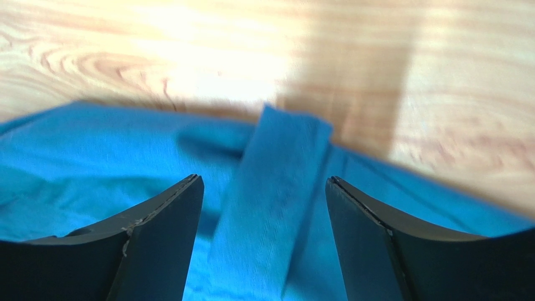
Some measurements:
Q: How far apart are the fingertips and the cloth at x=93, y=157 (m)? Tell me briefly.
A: The cloth at x=93, y=157 sits 0.124 meters from the gripper's fingertips.
